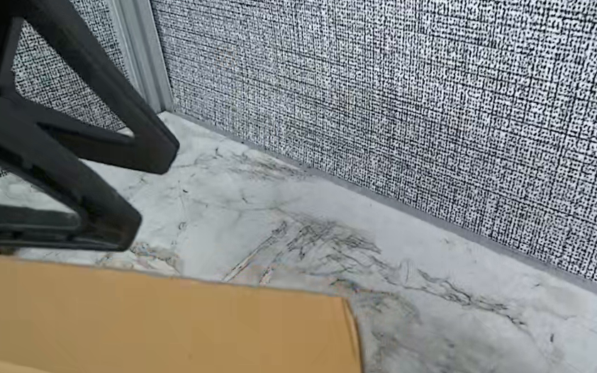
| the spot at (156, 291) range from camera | 6.1 in. |
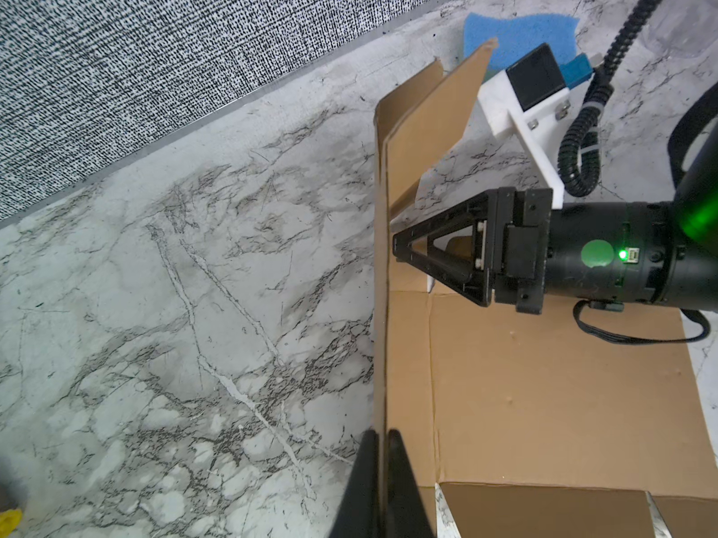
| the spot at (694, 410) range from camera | 8.3 in. |
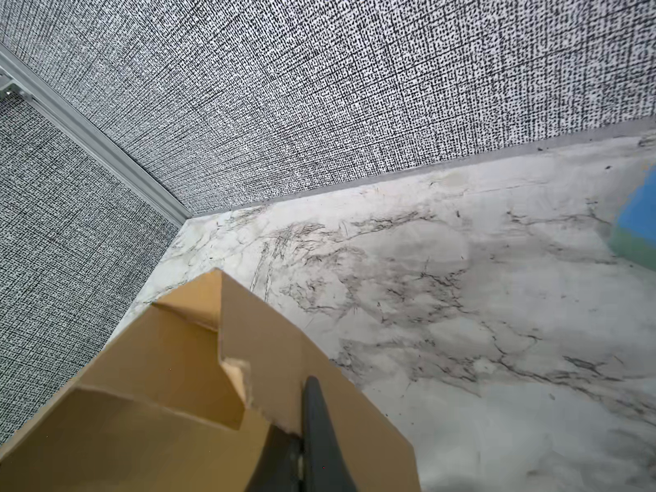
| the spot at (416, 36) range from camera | 11.0 in. |
